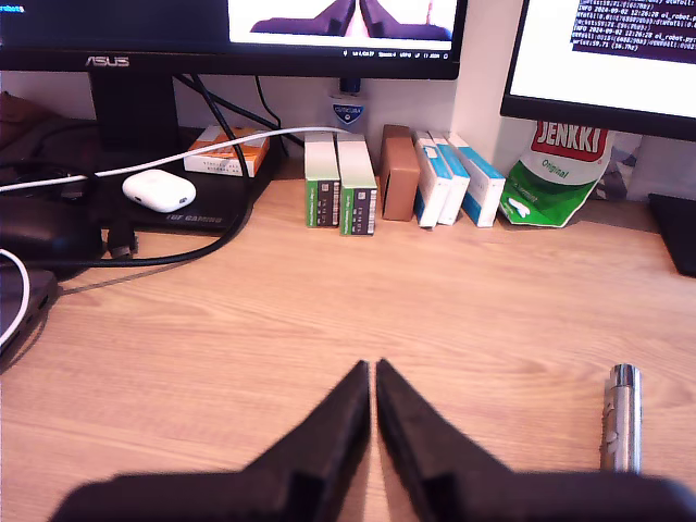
[request] Looking at this photo, is the point at (x=90, y=26) farther from the camera than the point at (x=161, y=147)? True or false?
[reply] false
[request] Need the closer of the point at (x=204, y=361) and the point at (x=158, y=255) to the camera.
[reply] the point at (x=204, y=361)
[request] What's farther from the viewpoint: the point at (x=496, y=74) or the point at (x=272, y=269)?
[reply] the point at (x=496, y=74)
[request] Where along the depth axis is the point at (x=459, y=320), counting from the camera, in cm?
[reply] 36.2 cm
[request] What is the distance between the point at (x=204, y=361) and the point at (x=158, y=255), measured point to point, in cm?
[reply] 14.2 cm
[request] dist the point at (x=161, y=147) to the point at (x=496, y=74), in cm?
[reply] 37.8 cm
